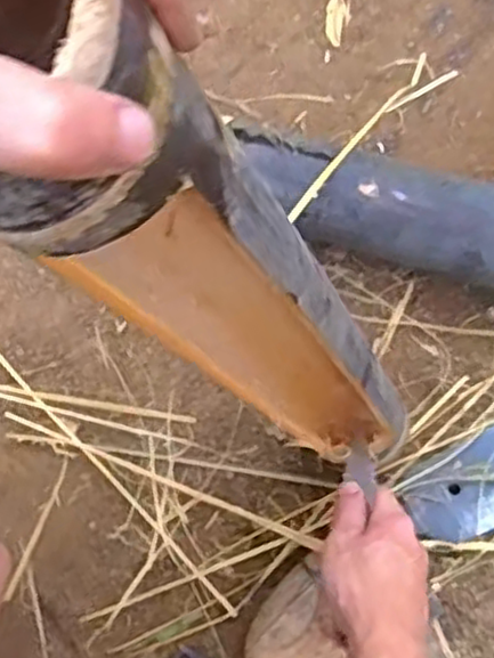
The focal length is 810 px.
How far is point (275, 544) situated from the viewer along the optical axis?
63.3 cm

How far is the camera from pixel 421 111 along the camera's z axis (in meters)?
0.745

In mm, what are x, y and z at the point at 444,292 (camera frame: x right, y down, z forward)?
(170, -31, 686)

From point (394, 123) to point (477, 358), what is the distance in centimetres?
23.5

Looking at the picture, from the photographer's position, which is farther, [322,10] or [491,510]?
[322,10]

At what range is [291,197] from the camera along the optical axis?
0.643m

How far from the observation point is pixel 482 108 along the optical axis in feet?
2.417

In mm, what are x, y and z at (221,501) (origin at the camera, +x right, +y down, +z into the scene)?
(-20, 139, 656)

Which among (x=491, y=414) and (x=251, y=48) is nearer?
(x=491, y=414)

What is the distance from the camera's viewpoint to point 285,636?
587 mm

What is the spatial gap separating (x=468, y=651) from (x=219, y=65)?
0.561 m

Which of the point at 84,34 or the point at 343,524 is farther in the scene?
the point at 343,524

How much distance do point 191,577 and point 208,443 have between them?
10.7 centimetres

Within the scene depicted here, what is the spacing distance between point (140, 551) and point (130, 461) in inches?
2.86

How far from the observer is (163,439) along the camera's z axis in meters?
0.677

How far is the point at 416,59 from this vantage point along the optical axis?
0.748 m

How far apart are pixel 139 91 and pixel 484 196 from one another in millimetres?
471

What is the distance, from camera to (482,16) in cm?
75.7

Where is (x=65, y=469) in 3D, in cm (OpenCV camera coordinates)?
(-15.2, 11.8, 69.2)

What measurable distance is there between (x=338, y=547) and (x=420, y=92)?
1.432ft

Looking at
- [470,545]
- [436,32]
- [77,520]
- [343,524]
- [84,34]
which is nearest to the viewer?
[84,34]

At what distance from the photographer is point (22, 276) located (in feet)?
2.461

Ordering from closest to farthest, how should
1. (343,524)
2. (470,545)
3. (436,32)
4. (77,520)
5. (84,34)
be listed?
(84,34), (343,524), (470,545), (77,520), (436,32)
